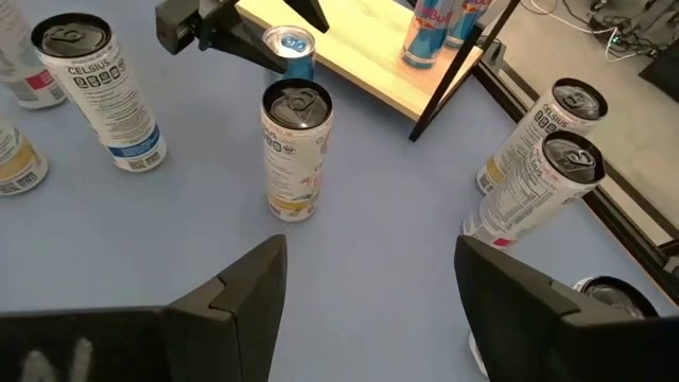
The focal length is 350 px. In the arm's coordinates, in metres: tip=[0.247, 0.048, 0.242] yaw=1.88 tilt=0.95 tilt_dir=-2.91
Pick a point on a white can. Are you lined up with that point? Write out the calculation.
White can: pixel (569, 109)
Going straight down, the gripper lands at: (324, 360)
Gap right in the image: about 0.210 m
Gap up in the image: about 0.193 m
Image right, in the arm's axes = (cos(yaw), sin(yaw)) = (cos(1.88), sin(1.88)) = (-0.304, 0.953)
Image up, in the arm's axes = (-sin(yaw), cos(yaw)) = (-0.953, -0.304)
Move = gap right * image right + gap up * image up = 0.210 * (-0.304, 0.953) + 0.193 * (-0.953, -0.304) = (-0.248, 0.141) m
Goal = tip + move = (0.247, 0.048) + (-0.248, 0.141) = (-0.001, 0.189) m
Distance to move = sqrt((-0.248)^2 + 0.141^2) = 0.285 m
Lined up (within 0.02 m)? 0.285 >= 0.02, so no
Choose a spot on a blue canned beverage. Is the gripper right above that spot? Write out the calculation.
Blue canned beverage: pixel (289, 38)
Going straight down, the gripper lands at: (324, 360)
Gap right in the image: about -0.053 m
Gap up in the image: about 0.262 m
Image right, in the arm's axes = (cos(yaw), sin(yaw)) = (cos(1.88), sin(1.88)) = (-0.304, 0.953)
Image up, in the arm's axes = (-sin(yaw), cos(yaw)) = (-0.953, -0.304)
Move = gap right * image right + gap up * image up = -0.053 * (-0.304, 0.953) + 0.262 * (-0.953, -0.304) = (-0.234, -0.130) m
Goal = tip + move = (0.247, 0.048) + (-0.234, -0.130) = (0.013, -0.082) m
Distance to move = sqrt((-0.234)^2 + (-0.130)^2) = 0.268 m
Lined up (within 0.02 m)? 0.268 >= 0.02, so no
